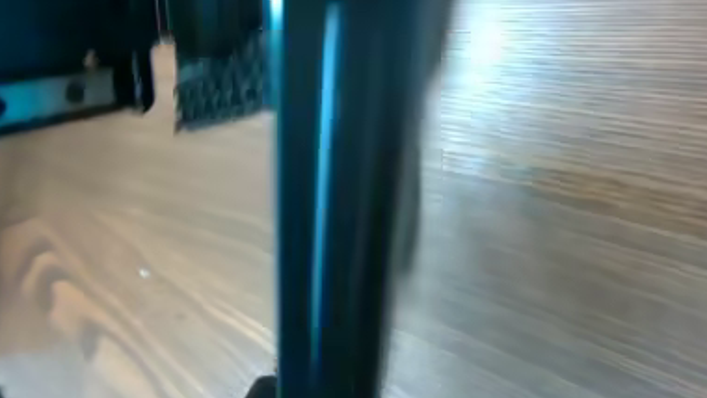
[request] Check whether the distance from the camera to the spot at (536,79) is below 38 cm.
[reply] Yes
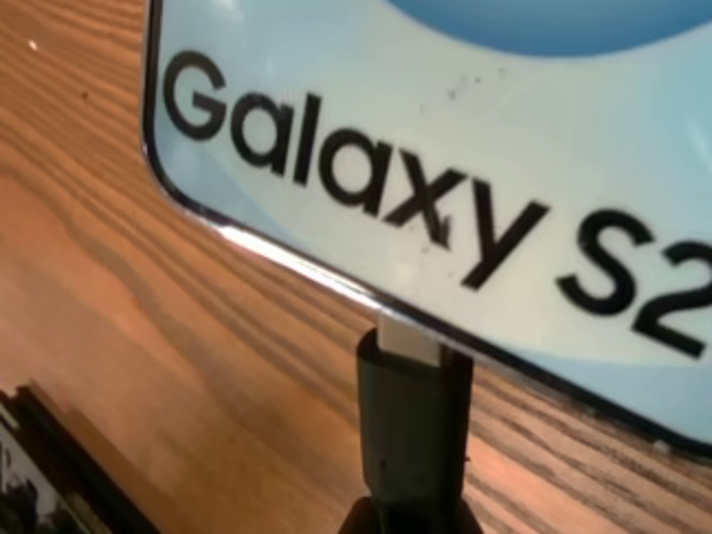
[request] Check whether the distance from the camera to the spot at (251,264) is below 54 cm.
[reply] Yes
